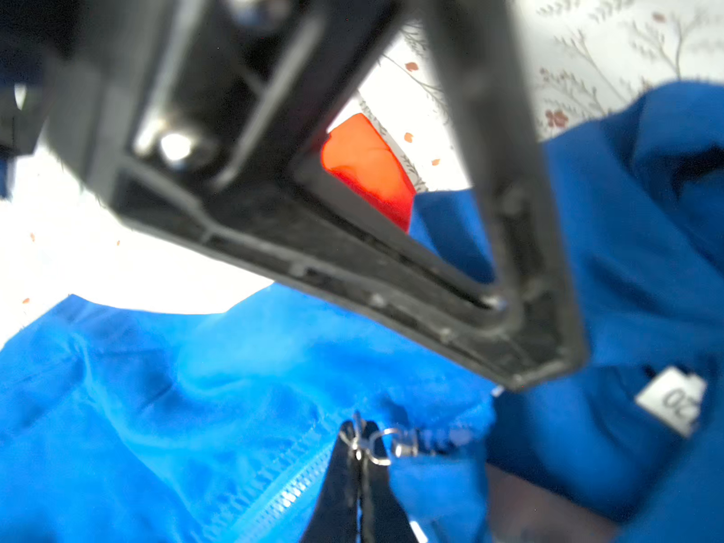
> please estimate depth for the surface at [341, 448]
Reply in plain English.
The surface at [341, 448] sits 3 in from the camera.
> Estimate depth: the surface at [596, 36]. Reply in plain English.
From where the picture was taken, the surface at [596, 36] is about 9 in away.
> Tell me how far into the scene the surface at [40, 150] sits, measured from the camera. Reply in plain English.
The surface at [40, 150] is at a depth of 11 in.
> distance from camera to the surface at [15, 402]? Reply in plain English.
From where the picture was taken, the surface at [15, 402] is about 7 in away.
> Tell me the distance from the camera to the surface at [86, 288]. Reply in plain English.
The image puts the surface at [86, 288] at a depth of 9 in.
